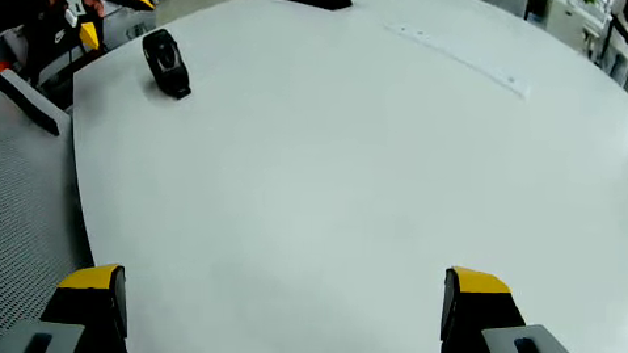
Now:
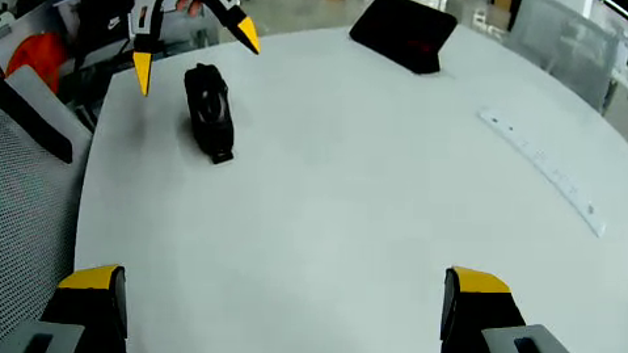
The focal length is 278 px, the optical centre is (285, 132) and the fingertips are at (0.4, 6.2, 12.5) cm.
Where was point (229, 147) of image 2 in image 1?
[186, 85]
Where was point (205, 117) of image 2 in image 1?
[164, 65]
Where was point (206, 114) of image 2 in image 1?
[165, 62]
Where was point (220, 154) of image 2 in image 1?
[181, 90]
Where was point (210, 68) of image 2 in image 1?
[161, 31]
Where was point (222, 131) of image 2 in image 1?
[179, 75]
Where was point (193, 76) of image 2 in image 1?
[149, 38]
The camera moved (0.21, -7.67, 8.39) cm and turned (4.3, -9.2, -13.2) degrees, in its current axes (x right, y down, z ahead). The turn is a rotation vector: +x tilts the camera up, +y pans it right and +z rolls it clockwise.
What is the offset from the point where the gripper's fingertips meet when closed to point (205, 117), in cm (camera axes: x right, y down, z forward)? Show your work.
Match in image 1: (164, 65)
Lens distortion: too large to triangulate
Estimated depth ≈ 30.0 cm
Right of the camera ≈ -8.9 cm
Down from the camera ≈ -1.7 cm
Offset = (right, down, depth) - fingertips = (-8.9, -1.7, 30.0) - (0.4, 6.2, 12.5) = (-9.3, -7.9, 17.5) cm
If I closed now, would that point be between the fingertips? no
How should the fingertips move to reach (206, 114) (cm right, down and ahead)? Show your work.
Match in image 1: (165, 62)
Lens distortion: too large to triangulate
Estimated depth ≈ 29.9 cm
Right of the camera ≈ -8.7 cm
Down from the camera ≈ -2.0 cm
Offset = (right, down, depth) - fingertips = (-8.7, -2.0, 29.9) - (0.4, 6.2, 12.5) = (-9.1, -8.2, 17.4) cm
If I closed now, would that point be between the fingertips? no
